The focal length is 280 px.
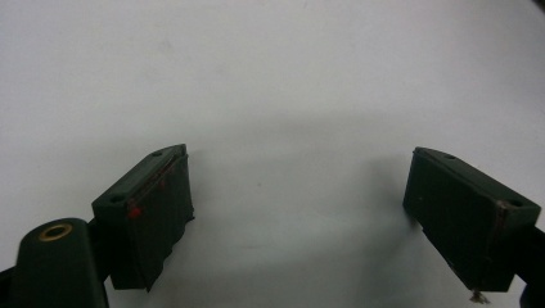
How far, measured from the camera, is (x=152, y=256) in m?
0.069

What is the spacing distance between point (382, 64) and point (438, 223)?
0.084m

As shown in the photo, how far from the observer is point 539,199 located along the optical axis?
98mm

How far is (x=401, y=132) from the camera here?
110 mm

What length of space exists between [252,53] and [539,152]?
12.9cm

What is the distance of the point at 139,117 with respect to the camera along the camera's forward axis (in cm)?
11.6

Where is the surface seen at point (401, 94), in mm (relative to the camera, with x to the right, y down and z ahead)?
(58, -27, 124)

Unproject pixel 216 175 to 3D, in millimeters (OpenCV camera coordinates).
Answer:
(-20, 7, 99)

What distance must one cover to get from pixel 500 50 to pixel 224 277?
16.4cm

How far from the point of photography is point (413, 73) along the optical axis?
12.9 cm

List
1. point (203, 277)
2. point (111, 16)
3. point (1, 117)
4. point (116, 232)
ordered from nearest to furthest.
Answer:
point (116, 232) → point (203, 277) → point (1, 117) → point (111, 16)

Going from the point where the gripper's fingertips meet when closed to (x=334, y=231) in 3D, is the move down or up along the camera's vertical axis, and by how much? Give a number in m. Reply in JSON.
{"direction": "down", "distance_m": 0.020}

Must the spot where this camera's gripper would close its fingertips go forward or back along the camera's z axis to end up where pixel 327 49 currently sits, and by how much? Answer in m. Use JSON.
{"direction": "forward", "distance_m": 0.023}

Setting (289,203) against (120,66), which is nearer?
(289,203)

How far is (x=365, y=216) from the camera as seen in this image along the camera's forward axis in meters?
0.100

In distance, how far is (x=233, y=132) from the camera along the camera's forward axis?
11.5cm

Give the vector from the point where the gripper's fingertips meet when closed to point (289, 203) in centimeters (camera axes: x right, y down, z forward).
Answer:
(-0.3, 1.0, -1.2)

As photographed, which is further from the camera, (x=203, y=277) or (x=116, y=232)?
(x=203, y=277)

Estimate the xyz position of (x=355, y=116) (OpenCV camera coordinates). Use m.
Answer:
(0.035, -0.016, 0.119)

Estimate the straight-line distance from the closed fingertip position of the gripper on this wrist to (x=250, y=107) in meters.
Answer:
0.035

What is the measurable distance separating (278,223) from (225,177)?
0.082ft

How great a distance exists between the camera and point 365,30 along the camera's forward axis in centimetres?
14.3

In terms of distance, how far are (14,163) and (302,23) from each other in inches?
5.60

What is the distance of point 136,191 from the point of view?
0.065 metres

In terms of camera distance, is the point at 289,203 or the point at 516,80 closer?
the point at 289,203

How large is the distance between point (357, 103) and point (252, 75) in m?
0.049

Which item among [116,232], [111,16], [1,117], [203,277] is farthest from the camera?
[111,16]
